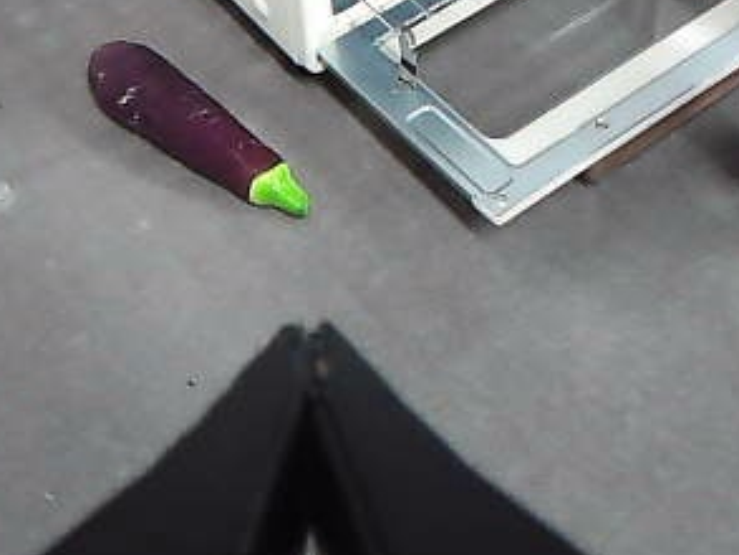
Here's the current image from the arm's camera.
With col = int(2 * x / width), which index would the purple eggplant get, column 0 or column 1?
column 0
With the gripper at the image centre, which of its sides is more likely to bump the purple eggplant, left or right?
left
